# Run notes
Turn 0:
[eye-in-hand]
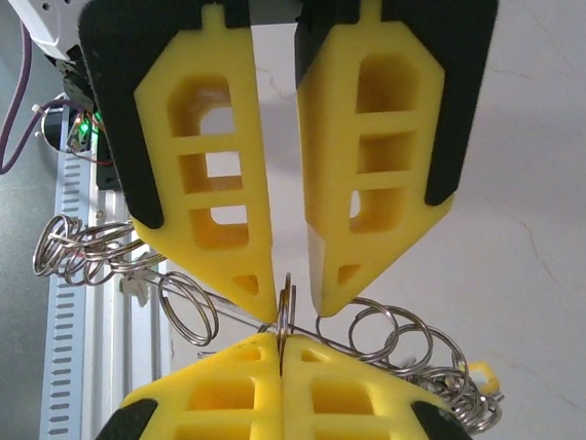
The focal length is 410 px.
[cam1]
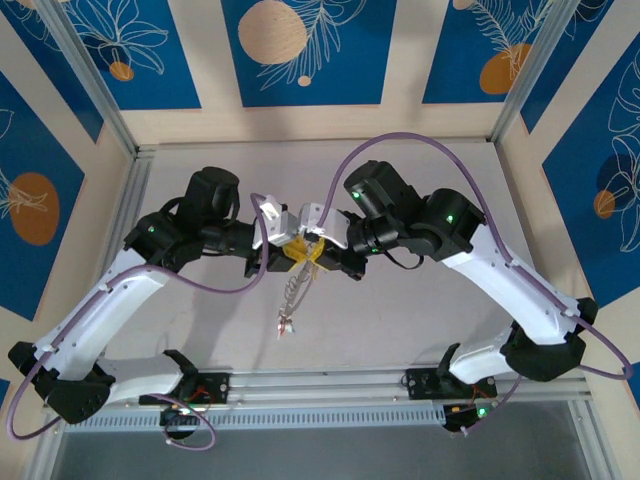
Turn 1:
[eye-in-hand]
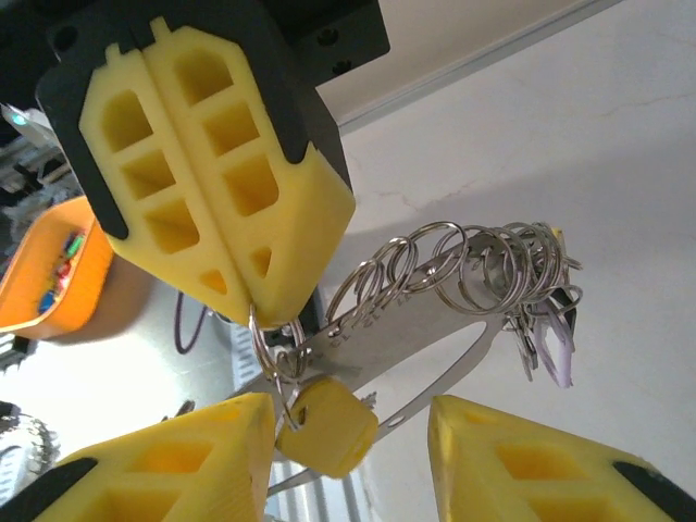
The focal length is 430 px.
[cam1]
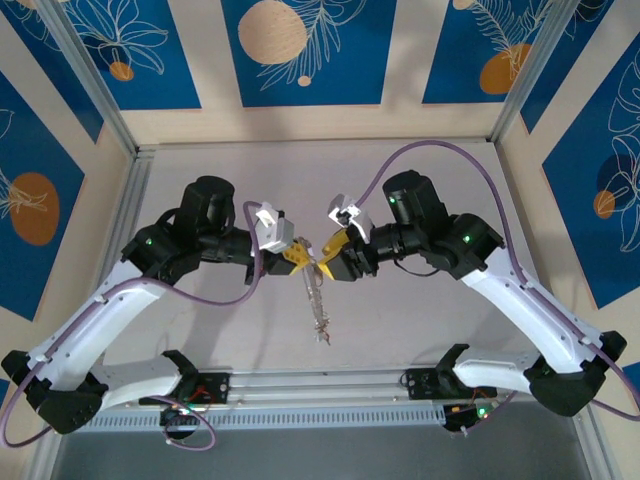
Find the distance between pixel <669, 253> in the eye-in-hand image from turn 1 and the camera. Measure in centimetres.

~40.1 cm

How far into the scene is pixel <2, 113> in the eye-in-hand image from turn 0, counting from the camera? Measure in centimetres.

~48.8 cm

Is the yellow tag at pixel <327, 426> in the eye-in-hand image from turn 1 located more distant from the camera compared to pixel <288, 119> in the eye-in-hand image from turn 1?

yep

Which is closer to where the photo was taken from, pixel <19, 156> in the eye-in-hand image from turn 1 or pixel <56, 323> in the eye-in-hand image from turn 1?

pixel <56, 323> in the eye-in-hand image from turn 1

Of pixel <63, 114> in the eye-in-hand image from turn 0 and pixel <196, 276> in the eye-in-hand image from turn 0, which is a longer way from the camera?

pixel <63, 114> in the eye-in-hand image from turn 0

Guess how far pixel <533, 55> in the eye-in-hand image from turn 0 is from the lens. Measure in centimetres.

~55.3 cm

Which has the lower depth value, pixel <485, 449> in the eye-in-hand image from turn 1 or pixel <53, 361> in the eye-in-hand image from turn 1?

pixel <485, 449> in the eye-in-hand image from turn 1

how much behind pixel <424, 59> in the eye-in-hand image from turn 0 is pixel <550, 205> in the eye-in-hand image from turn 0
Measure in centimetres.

~41.9 cm

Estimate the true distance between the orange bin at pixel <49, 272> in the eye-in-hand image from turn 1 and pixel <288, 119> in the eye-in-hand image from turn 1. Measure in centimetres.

~83.6 cm

